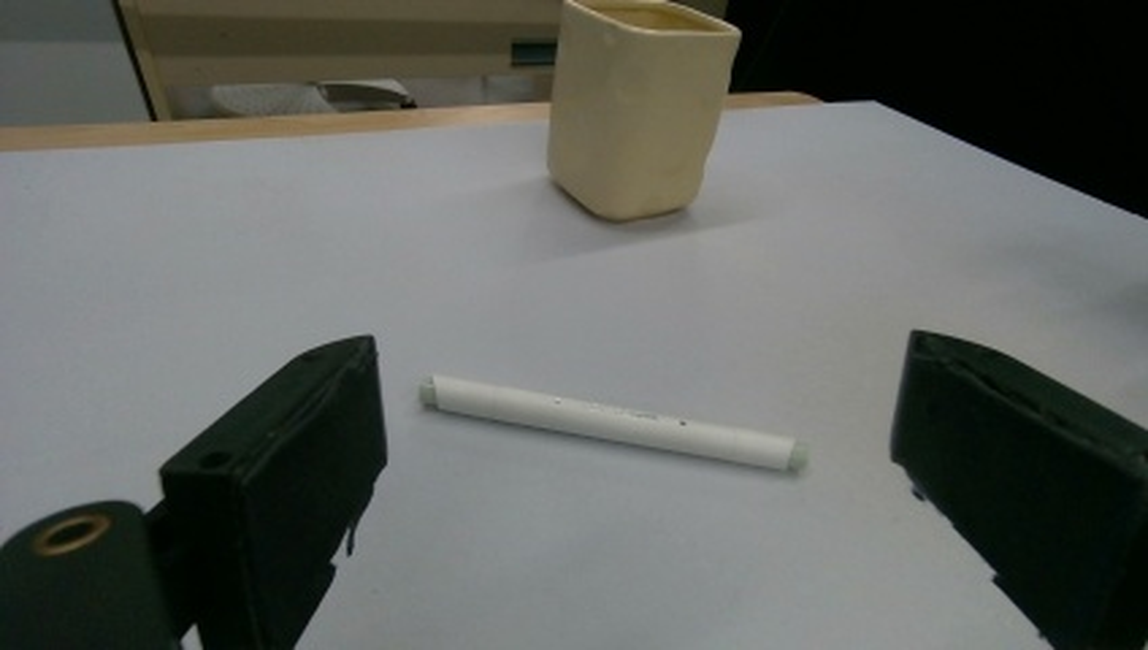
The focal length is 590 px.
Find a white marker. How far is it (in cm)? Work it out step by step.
Position in the image: (456, 396)
Opposite edges: (420, 389), (804, 457)
Size in the image = √((804 − 420)² + (457 − 389)²) = 390 px
True size ≈ 14.6 cm
Distance from the camera = focal length × true size / size in the image = 590 × 14.6 / 390 = 22.1 cm
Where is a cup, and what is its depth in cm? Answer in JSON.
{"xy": [643, 63], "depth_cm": 29.2}
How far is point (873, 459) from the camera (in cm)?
23.2
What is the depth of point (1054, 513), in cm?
6.5
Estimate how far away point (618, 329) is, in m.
0.278
